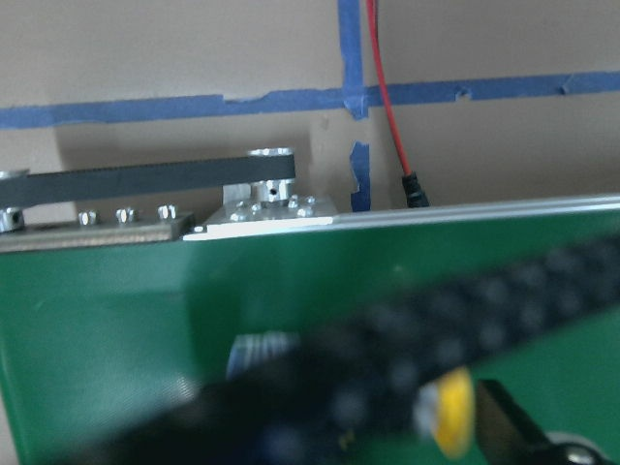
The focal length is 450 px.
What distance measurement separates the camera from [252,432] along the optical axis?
0.12 meters

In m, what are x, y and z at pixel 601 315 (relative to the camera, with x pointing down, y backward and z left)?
(0.031, -0.171, -0.110)

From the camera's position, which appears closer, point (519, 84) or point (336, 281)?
point (336, 281)

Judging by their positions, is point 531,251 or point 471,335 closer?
point 471,335

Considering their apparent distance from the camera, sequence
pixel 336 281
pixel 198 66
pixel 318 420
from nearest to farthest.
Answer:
pixel 318 420 < pixel 336 281 < pixel 198 66

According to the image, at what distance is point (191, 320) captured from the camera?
164mm

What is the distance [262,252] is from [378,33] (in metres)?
0.12

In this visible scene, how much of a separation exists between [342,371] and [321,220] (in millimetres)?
58

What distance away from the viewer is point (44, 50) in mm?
206

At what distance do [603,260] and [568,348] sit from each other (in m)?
0.04

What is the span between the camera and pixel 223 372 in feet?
0.55

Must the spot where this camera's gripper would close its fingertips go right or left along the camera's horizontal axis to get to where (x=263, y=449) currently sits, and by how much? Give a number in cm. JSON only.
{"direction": "left", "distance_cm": 2.5}

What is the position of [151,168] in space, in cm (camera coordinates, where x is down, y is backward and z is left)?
(-2.5, -16.7, 6.0)

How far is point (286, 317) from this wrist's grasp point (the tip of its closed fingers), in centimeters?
3.5

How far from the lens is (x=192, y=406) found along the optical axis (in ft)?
0.43

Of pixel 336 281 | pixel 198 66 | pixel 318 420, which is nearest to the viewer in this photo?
pixel 318 420

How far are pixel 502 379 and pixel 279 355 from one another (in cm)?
9.7

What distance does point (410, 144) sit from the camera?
22.3cm

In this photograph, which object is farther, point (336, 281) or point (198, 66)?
point (198, 66)

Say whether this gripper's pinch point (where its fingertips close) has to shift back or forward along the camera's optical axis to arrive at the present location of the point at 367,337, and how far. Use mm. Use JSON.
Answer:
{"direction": "back", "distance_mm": 28}

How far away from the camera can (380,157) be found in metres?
0.22

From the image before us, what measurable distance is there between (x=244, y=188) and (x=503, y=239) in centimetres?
10.6

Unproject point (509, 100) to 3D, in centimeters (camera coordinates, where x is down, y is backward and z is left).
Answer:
(-6.6, -22.1, -9.7)

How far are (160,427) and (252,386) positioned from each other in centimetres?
2.7

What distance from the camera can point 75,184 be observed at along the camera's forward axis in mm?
160

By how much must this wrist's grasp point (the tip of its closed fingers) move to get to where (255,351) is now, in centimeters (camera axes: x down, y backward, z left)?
(-1.4, -0.7, 3.4)

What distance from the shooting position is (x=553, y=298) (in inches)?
6.31
